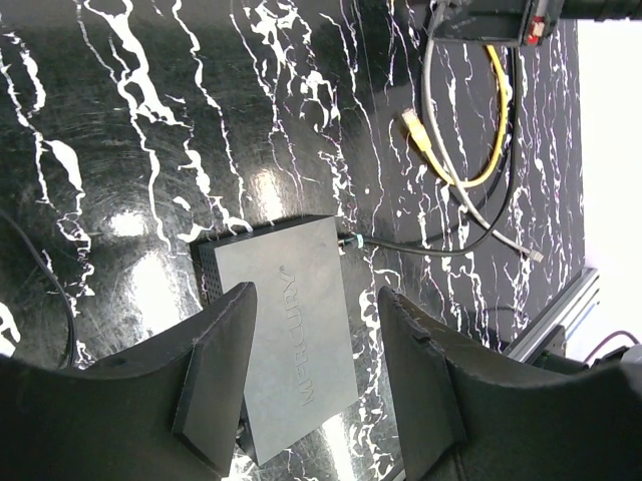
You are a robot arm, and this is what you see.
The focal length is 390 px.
Question: How far from the camera would you say the surface at (250, 441) is (mm)?
Answer: approx. 267 mm

Question: Looking from the camera, how much further away is the surface at (575, 281) than the surface at (72, 123) (mm)?
Answer: approx. 522 mm

Question: What's the z-distance of the surface at (318, 120) from the camera (mm)?
Answer: approx. 308 mm

Question: Which of the surface at (299, 340) and the surface at (452, 419) is at the front, depth-wise?
Answer: the surface at (452, 419)

Question: What's the spatial distance between the surface at (299, 340) and the surface at (575, 281) (mm)?
Answer: approx. 662 mm

Question: please estimate depth for the surface at (582, 114)
Measure in mm.
Answer: approx. 669 mm

Question: dist the surface at (72, 123) to the surface at (250, 441) (mm)?
Answer: approx. 225 mm

